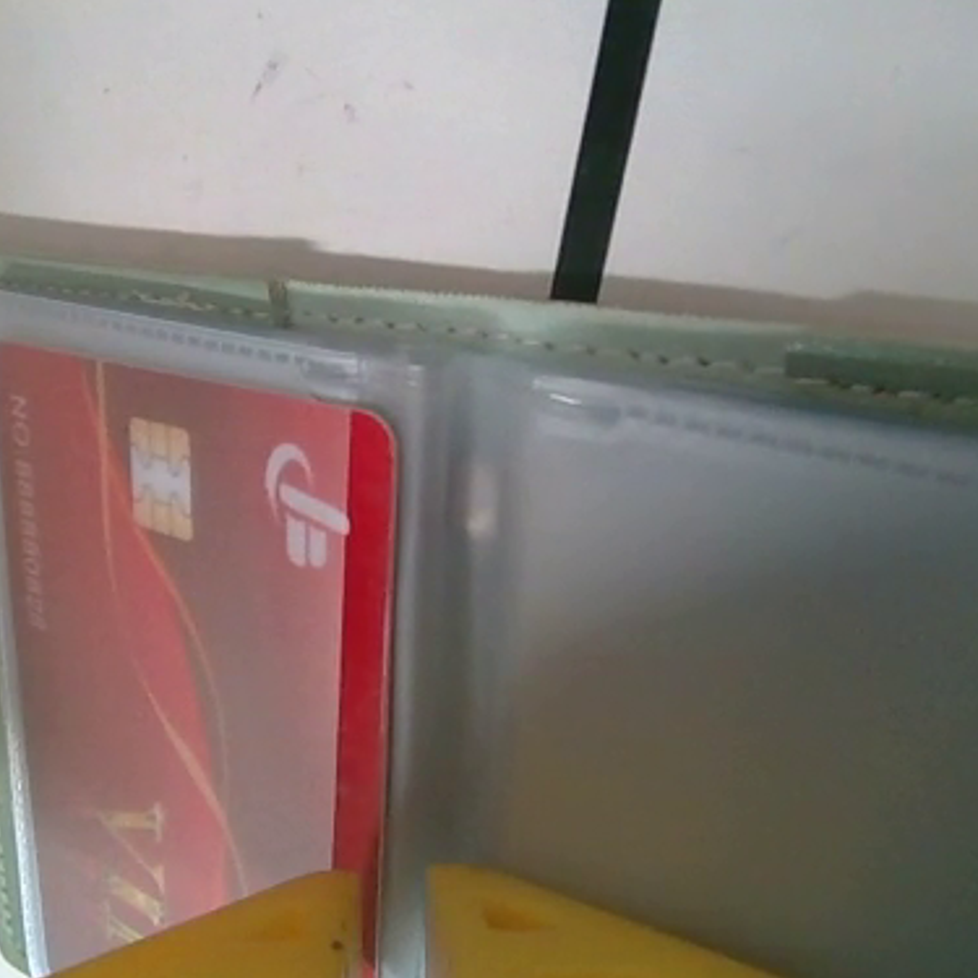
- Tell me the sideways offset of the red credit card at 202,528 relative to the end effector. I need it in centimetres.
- For the red credit card at 202,528: 1.8 cm left.
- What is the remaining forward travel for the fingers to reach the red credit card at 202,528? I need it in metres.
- About 0.019 m, forward only.
